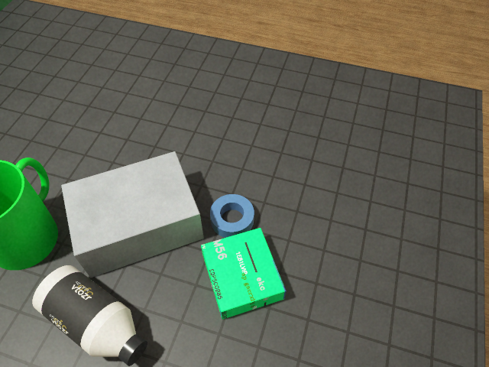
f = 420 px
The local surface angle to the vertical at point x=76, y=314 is 71°.
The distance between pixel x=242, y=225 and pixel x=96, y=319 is 0.208 metres.
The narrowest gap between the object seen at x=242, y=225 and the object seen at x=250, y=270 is 0.009 metres.
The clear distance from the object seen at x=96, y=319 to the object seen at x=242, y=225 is 0.147 metres.
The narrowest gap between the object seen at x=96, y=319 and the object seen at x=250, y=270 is 0.086 metres.
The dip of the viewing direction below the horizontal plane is 55°.
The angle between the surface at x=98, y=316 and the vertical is 84°.
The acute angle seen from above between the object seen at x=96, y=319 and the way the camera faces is 56°.
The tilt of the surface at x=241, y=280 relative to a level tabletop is 0°.
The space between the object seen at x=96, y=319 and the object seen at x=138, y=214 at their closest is 0.005 metres.
